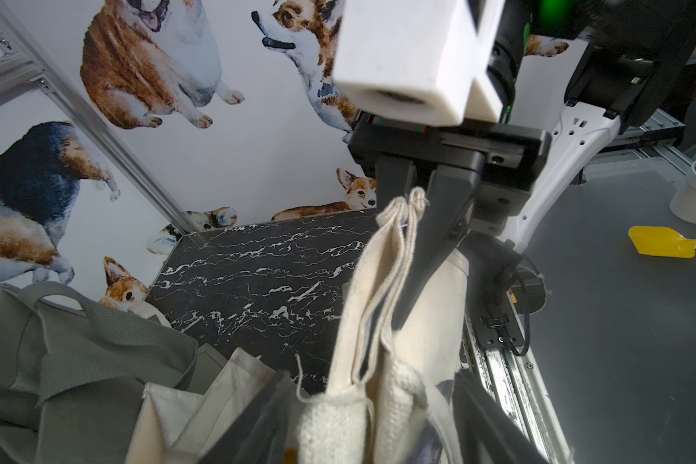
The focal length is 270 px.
The grey-green bag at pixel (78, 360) lies to the gripper's left.
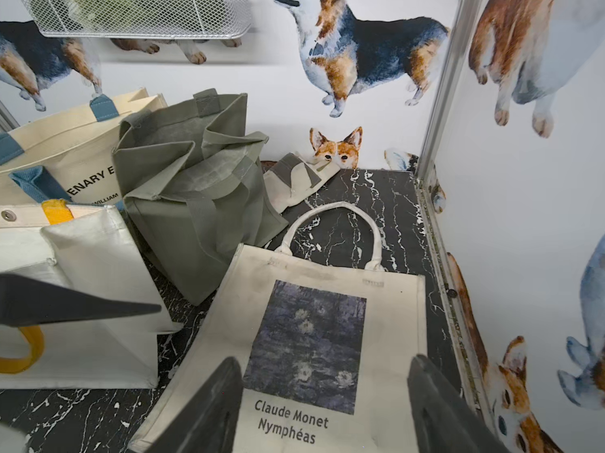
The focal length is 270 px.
The grey-green bag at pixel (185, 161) lies to the gripper's left.
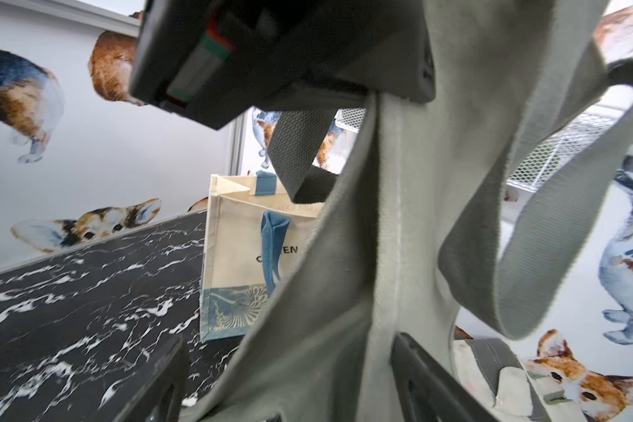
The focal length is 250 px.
The bag at pixel (259, 227) lies to the gripper's left.
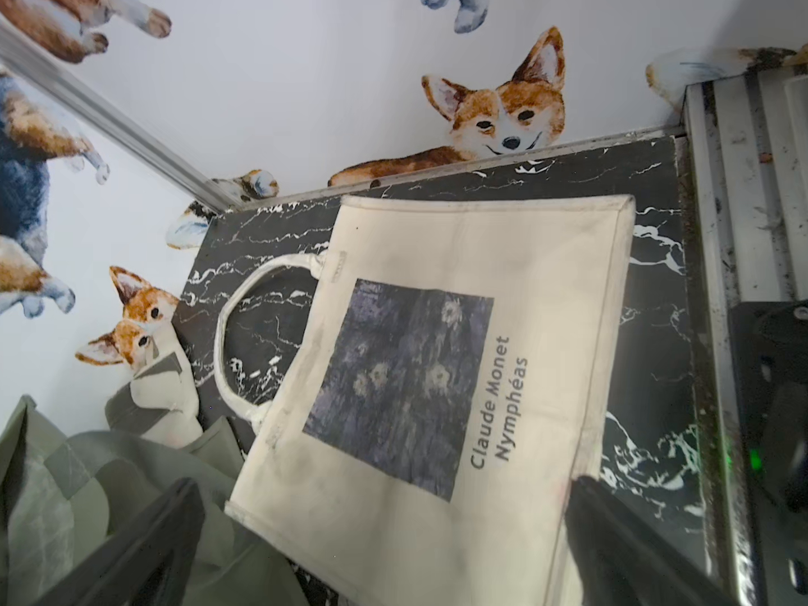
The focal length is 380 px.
The handle lies to the gripper's left.
